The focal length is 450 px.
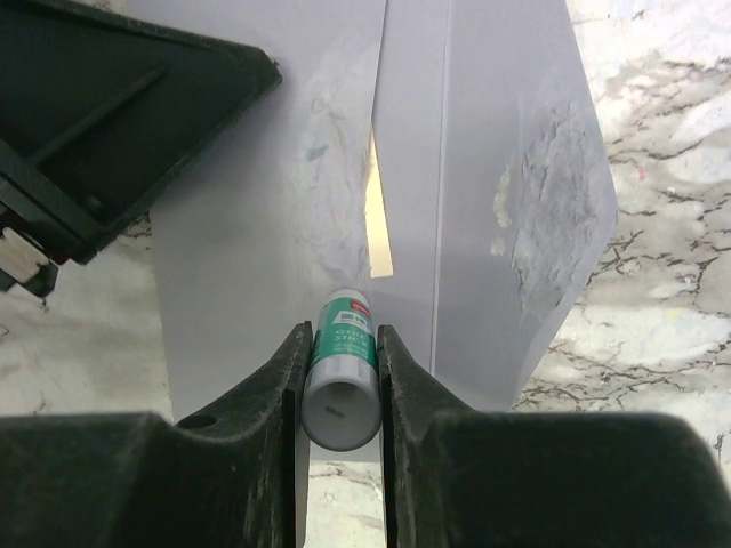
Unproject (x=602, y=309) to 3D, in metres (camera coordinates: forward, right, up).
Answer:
(0.172, 0.090, -0.013)

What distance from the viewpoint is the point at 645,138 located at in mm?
155

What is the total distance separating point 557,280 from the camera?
6.68 inches

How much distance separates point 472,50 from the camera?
152mm

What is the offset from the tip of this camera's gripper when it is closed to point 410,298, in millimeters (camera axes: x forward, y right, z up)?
(25, 22, 11)

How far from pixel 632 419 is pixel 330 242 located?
5.64 inches

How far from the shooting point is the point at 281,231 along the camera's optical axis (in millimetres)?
170

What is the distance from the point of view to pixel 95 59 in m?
0.12

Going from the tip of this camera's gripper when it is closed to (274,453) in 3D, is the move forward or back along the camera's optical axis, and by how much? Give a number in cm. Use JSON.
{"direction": "back", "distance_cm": 6.8}

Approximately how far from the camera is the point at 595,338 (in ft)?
0.57

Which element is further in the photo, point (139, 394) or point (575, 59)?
point (139, 394)

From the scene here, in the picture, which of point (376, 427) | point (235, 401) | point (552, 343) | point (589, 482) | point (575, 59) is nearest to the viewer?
point (589, 482)

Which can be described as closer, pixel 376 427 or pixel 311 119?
pixel 376 427

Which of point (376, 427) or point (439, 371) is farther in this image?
point (439, 371)

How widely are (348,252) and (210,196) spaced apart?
0.184 feet

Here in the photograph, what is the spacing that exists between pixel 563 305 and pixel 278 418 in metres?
0.13

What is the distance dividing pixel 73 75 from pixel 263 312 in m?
0.10

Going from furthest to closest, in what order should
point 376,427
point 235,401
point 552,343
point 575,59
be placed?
1. point 552,343
2. point 575,59
3. point 376,427
4. point 235,401

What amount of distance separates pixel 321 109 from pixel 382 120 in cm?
2.2

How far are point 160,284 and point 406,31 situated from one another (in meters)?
0.13

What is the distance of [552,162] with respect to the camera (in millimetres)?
159

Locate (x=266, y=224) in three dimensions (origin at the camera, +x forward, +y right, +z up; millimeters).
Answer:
(169, -39, 20)

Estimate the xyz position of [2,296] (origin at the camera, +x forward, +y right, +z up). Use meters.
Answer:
(0.185, -0.153, -0.008)

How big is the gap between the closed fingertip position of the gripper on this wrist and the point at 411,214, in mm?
51

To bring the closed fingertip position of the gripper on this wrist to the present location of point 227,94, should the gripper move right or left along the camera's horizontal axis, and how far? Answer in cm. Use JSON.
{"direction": "left", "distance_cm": 3.8}

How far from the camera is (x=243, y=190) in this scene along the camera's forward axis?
167 millimetres

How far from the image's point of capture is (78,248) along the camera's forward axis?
10.7cm
